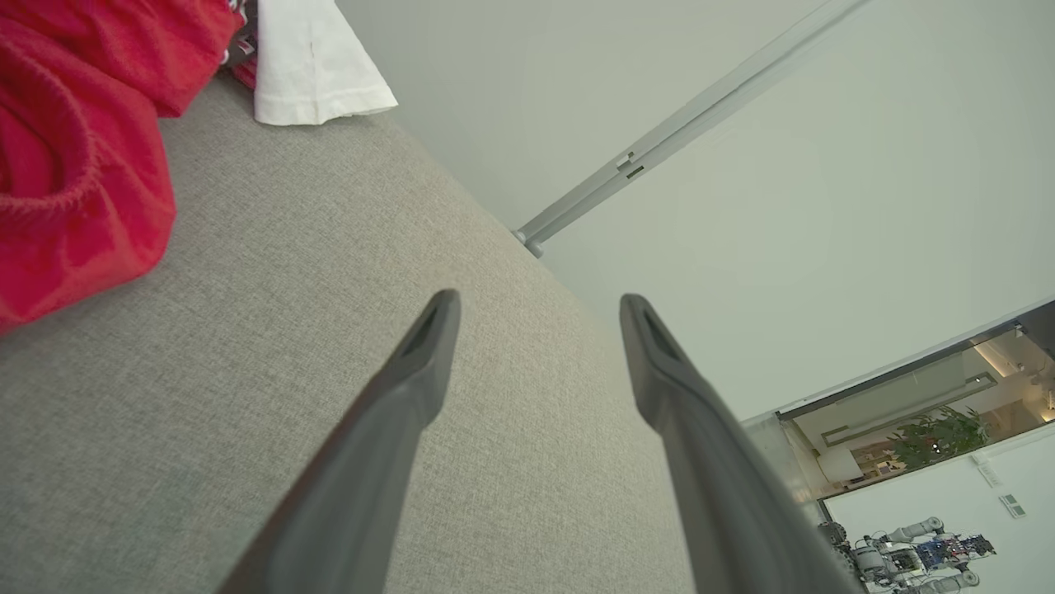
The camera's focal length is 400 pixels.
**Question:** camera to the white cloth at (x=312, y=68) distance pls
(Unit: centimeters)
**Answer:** Approx. 24.8cm.

